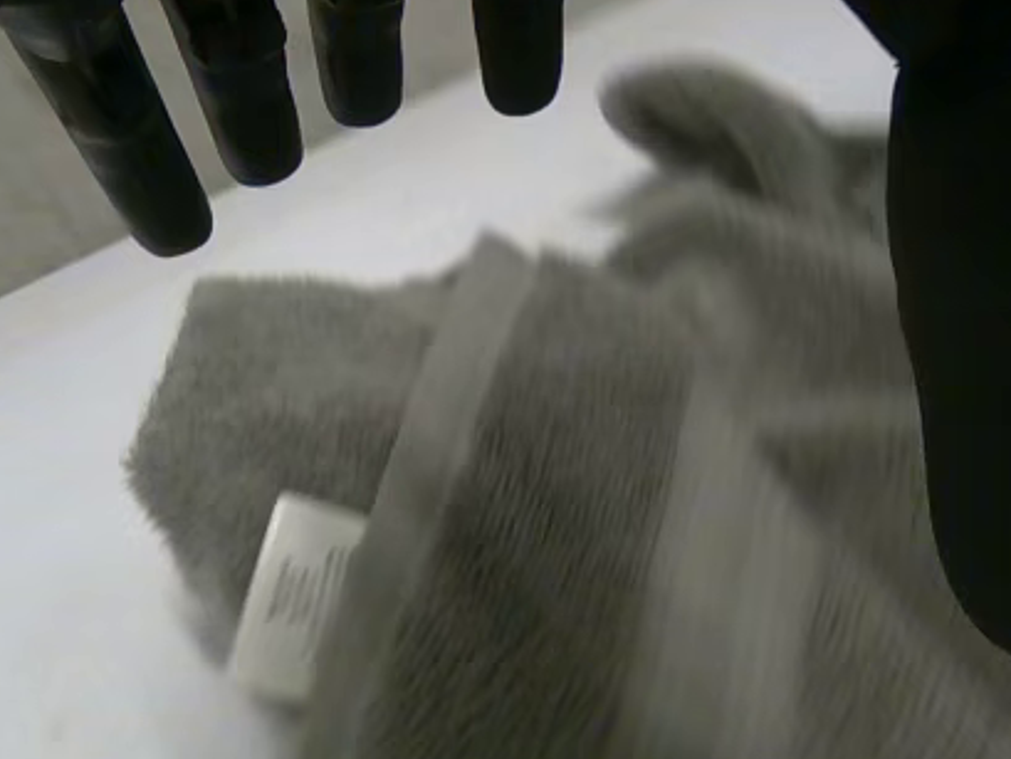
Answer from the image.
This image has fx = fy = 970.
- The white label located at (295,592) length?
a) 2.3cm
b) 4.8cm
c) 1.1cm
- b)
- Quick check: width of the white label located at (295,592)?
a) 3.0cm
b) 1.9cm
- b)
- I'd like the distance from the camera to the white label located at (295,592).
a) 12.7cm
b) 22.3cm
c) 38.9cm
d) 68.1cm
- b)
